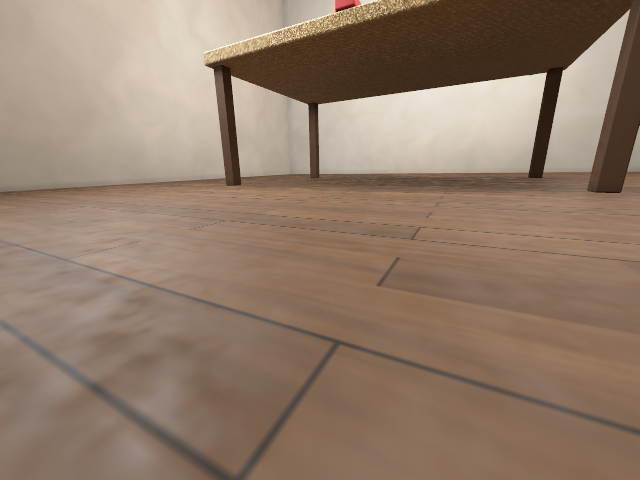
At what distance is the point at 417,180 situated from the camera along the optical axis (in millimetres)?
1871

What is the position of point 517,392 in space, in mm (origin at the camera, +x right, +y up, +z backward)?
(96, -74, -130)

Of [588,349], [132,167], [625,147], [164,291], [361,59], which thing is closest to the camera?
[588,349]

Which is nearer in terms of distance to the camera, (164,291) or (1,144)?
(164,291)

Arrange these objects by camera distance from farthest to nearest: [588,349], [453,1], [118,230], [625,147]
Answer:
1. [453,1]
2. [625,147]
3. [118,230]
4. [588,349]

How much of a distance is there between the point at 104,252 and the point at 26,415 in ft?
0.983

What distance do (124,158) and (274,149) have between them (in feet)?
6.601

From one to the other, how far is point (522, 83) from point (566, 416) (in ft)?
12.012

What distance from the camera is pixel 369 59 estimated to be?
1493mm

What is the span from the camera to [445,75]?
5.872ft

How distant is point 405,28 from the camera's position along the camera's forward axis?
45.71 inches

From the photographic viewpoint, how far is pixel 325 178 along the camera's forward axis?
8.128 feet

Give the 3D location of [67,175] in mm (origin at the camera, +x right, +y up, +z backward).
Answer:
(-1750, 447, -1864)

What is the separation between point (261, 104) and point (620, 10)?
3.240 meters

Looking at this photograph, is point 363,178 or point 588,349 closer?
point 588,349

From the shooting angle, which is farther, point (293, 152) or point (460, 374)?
point (293, 152)

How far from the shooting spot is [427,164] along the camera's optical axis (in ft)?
10.875

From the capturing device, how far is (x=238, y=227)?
506mm

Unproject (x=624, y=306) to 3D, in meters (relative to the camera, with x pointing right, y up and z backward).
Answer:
(0.232, -0.051, -0.205)

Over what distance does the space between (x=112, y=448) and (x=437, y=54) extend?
186.0cm

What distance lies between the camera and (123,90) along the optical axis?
2108mm

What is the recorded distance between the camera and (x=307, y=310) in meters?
0.209

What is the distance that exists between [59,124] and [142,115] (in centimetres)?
58.3
